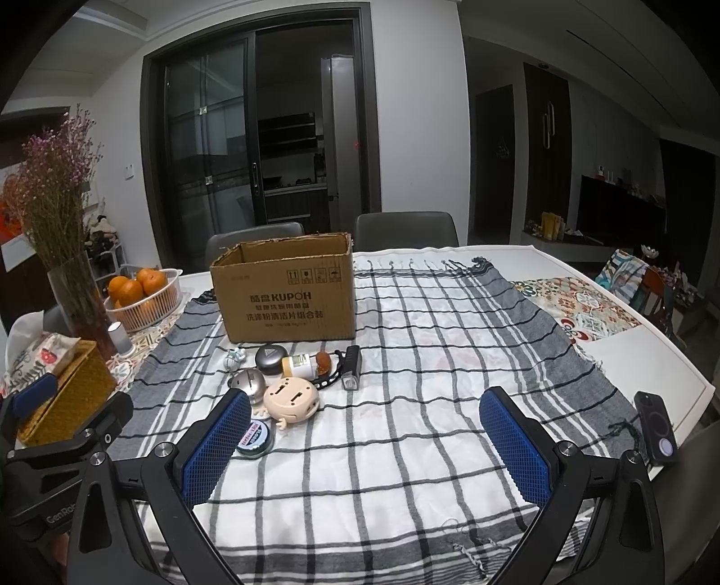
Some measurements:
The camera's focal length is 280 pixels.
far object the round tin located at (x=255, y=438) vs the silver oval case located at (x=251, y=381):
silver oval case
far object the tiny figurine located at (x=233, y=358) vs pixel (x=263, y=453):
tiny figurine located at (x=233, y=358)
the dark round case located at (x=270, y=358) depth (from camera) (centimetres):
39
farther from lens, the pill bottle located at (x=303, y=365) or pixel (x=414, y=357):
pixel (x=414, y=357)
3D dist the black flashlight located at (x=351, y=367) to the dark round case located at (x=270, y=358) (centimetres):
13
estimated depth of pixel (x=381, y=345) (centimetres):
45
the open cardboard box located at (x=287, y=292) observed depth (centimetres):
42
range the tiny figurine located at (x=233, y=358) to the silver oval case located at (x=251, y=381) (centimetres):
8
